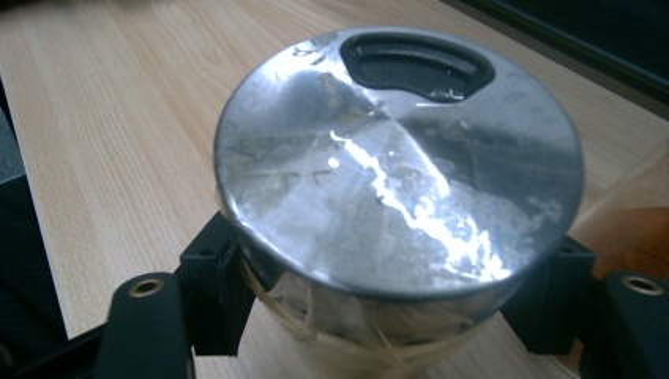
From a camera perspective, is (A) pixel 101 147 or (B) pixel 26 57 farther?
(B) pixel 26 57

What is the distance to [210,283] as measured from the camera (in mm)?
72

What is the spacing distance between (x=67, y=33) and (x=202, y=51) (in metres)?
0.122

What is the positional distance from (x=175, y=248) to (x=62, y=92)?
0.537 feet

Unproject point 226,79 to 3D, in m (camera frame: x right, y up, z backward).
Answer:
(-0.077, 0.078, -0.244)

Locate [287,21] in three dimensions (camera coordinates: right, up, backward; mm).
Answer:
(-39, 142, -290)

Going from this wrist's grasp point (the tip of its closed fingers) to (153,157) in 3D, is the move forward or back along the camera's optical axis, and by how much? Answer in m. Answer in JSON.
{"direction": "forward", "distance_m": 0.091}

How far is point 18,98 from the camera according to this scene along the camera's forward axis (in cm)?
23.5

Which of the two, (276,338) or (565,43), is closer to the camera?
(276,338)

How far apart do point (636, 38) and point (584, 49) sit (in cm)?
4.4

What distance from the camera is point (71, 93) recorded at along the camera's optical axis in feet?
0.778

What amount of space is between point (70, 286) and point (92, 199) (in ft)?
0.162

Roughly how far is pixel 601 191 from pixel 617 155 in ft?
0.109

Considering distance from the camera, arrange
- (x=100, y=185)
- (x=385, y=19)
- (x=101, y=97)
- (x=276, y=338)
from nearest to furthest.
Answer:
(x=276, y=338) → (x=100, y=185) → (x=101, y=97) → (x=385, y=19)

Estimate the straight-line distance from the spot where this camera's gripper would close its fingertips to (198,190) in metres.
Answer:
0.116

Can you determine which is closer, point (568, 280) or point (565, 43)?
point (568, 280)

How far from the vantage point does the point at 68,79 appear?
246 millimetres

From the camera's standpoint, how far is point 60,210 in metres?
0.183

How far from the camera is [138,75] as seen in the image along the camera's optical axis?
24.8 centimetres

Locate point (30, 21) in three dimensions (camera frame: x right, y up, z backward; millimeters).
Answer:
(-259, 143, -292)

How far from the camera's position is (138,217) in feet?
0.592

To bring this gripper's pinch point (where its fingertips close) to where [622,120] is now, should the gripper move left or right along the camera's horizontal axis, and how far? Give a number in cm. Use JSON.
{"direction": "right", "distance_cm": 17.5}

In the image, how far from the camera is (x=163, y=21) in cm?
28.9

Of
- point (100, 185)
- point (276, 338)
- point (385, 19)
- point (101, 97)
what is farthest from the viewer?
point (385, 19)

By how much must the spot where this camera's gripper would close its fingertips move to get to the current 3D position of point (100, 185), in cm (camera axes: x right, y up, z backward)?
(-14.1, 0.9, -8.0)

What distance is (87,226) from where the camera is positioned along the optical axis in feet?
0.583
